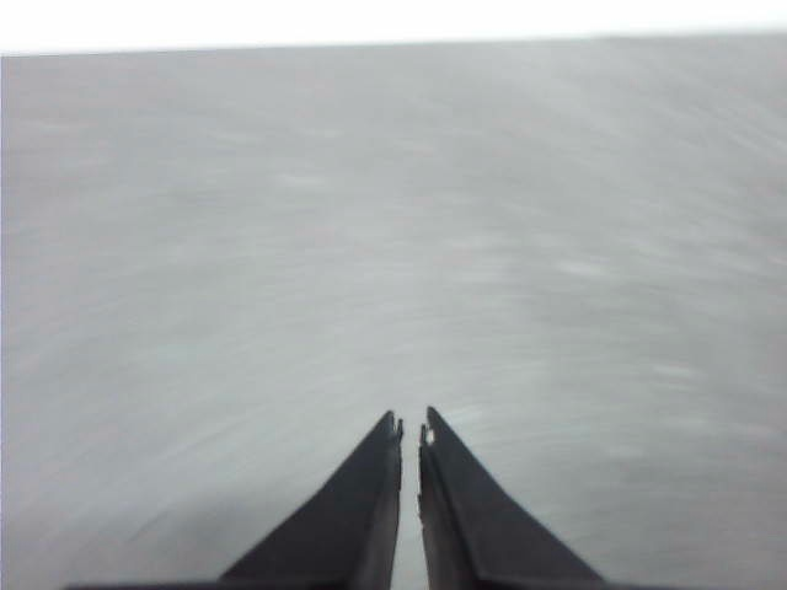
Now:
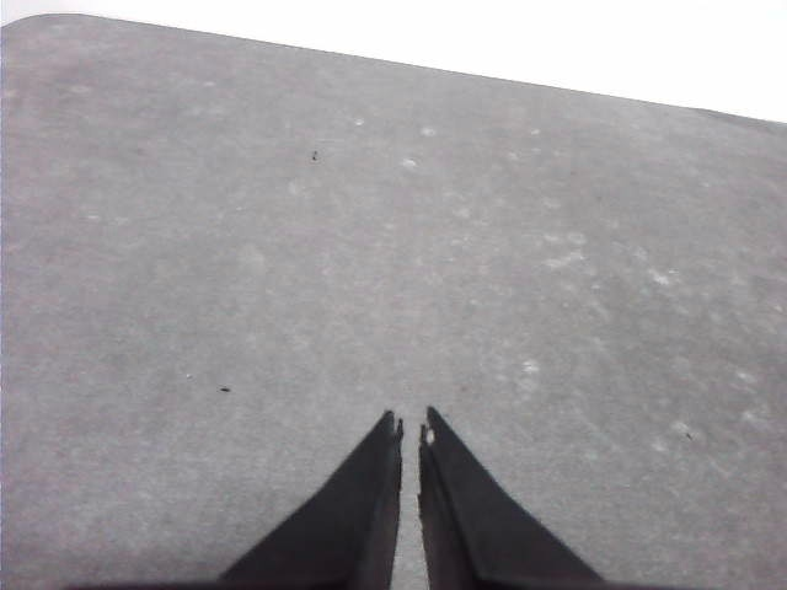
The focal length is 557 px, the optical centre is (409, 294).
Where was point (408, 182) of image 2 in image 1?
[312, 209]
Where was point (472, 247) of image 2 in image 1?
[388, 278]
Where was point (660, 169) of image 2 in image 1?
[575, 126]
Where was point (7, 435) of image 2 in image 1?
out of view
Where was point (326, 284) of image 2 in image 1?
[236, 367]
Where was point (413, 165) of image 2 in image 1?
[315, 184]
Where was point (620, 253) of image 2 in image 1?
[541, 248]
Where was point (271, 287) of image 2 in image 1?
[175, 386]
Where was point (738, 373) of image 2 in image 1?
[669, 368]
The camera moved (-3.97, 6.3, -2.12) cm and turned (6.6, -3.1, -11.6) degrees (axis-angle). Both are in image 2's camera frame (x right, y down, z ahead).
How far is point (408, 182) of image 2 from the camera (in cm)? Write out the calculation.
In image 1: (312, 209)
Lens distortion: small
Without the rotation = (312, 209) rotated by (-6.6, 3.1, 11.6) degrees = (356, 259)
Parallax in y = 259 - 182 = 77 px
Pixels from centre = 259 - 294 = -35 px
Depth = (focal length * move down - pixels from centre * move ahead) / parallax = (557 * 6.3 - (-35) * (-2.12)) / 77 = (3509.1 - 74.2) / 77 = 3434.9 / 77 = 44.6 cm
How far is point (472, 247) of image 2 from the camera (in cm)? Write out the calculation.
In image 1: (388, 278)
Lens distortion: small
Without the rotation = (388, 278) rotated by (-6.6, 3.1, 11.6) degrees = (415, 341)
Parallax in y = 341 - 247 = 94 px
Pixels from centre = 341 - 294 = 47 px
Depth = (focal length * move down - pixels from centre * move ahead) / parallax = (557 * 6.3 - 47 * (-2.12)) / 94 = (3509.1 - (-99.64)) / 94 = 3608.74 / 94 = 38.4 cm
